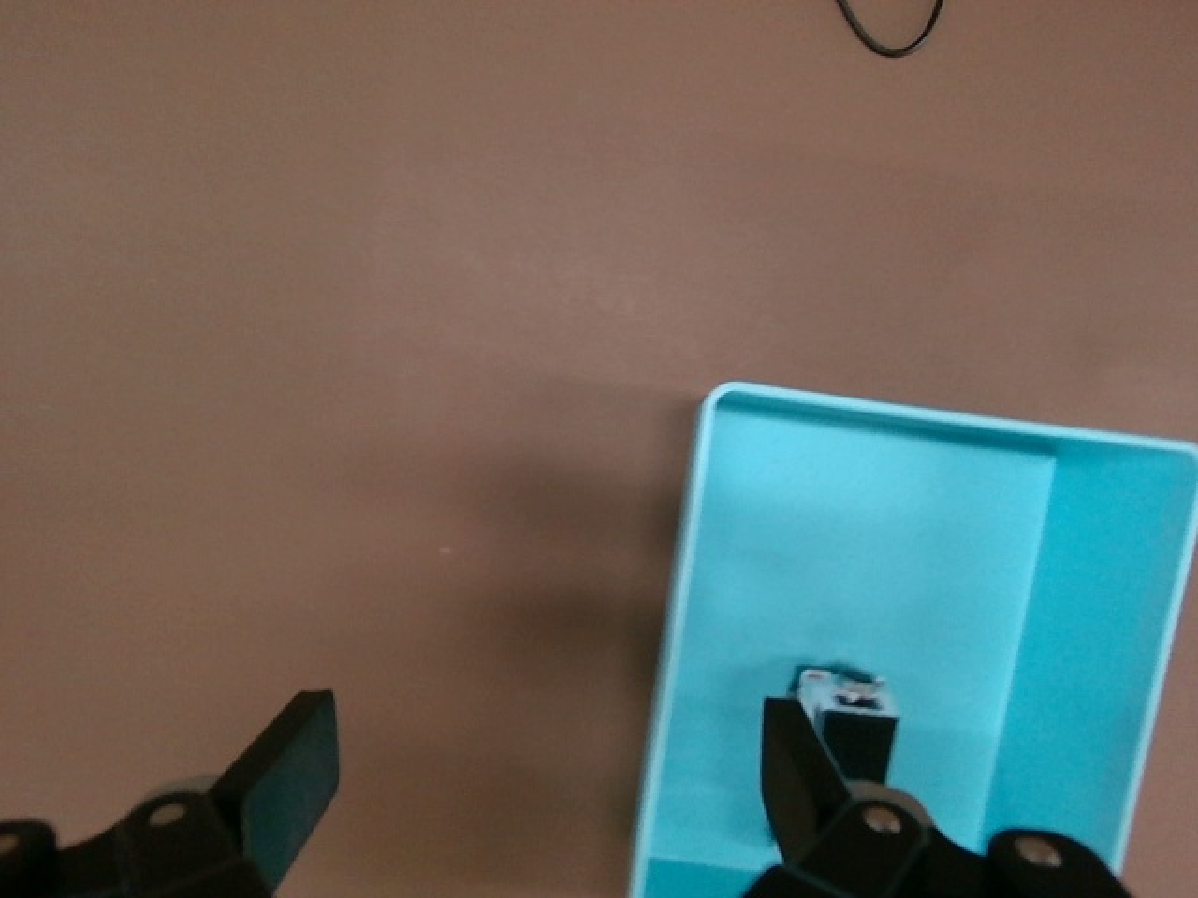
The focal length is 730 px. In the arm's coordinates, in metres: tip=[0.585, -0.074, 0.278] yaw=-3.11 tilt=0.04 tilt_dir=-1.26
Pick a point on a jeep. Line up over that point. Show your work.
Jeep: at (847, 691)
Spot straight below the gripper: (587, 514)
Gap right in the picture ≈ 0.151 m
Gap up in the picture ≈ -0.101 m
Picture right, in the arm's axes = (cos(yaw), sin(yaw)) = (cos(-3.11), sin(-3.11)) = (-1.000, -0.032)
Picture up, in the arm's axes = (-sin(yaw), cos(yaw)) = (0.032, -1.000)
Move = gap right * picture right + gap up * picture up = 0.151 * (-1.000, -0.032) + (-0.101) * (0.032, -1.000) = (-0.154, 0.096) m
New position = tip + move = (0.585, -0.074) + (-0.154, 0.096) = (0.431, 0.022) m
Distance to move = sqrt((-0.154)^2 + 0.096^2) = 0.181 m
Lined up before moving (within 0.02 m)? 0.181 >= 0.02, so no
